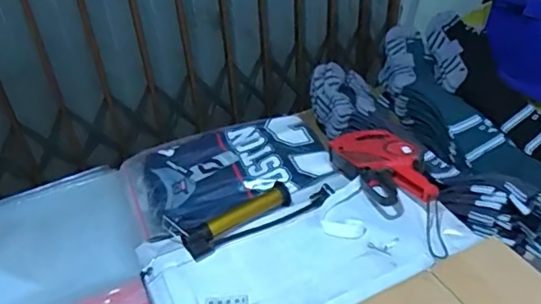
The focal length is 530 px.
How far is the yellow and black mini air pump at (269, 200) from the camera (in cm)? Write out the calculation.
Endpoints: (185, 247), (326, 183)
Real size ~ 24.9 cm
Apparent size = sqrt((326 - 185)**2 + (247 - 183)**2) = 155 px
Distance = focal length * real size / apparent size = 530 * 24.9 / 155 = 85.1 cm
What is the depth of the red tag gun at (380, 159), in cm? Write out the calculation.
Endpoints: (328, 147), (437, 187)
Real size ~ 19.8 cm
Apparent size = sqrt((437 - 328)**2 + (187 - 147)**2) = 116 px
Distance = focal length * real size / apparent size = 530 * 19.8 / 116 = 90.5 cm
